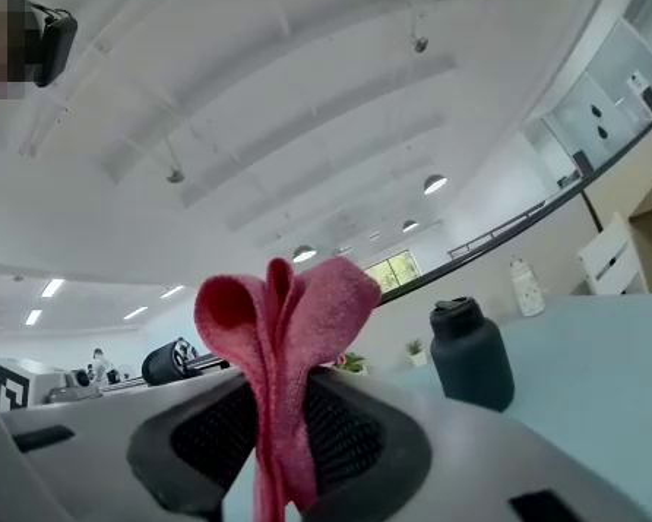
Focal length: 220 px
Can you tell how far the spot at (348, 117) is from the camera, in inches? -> 130.1 inches from the camera.
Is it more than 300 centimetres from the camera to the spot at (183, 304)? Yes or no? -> Yes
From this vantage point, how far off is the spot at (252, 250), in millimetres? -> Roughly 5238 millimetres from the viewpoint.
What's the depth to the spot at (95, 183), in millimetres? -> 1743 millimetres or so.
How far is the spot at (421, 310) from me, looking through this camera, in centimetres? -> That's 75.7 centimetres.
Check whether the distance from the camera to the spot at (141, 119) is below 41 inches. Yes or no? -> No
